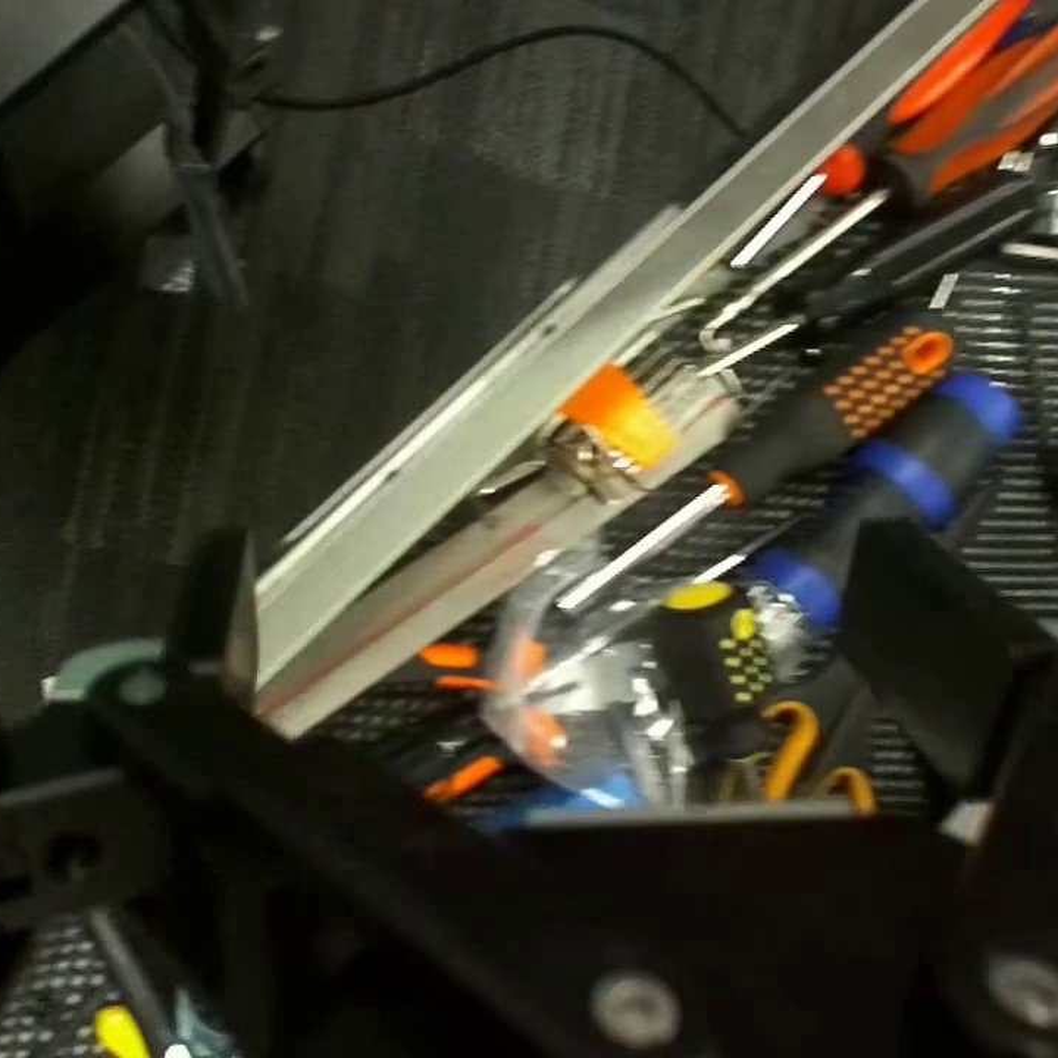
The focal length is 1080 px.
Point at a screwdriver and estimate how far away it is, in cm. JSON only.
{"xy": [875, 376], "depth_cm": 41.3}
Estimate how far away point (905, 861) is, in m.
0.085
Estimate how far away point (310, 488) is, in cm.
102.5
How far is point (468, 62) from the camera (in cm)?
108.1
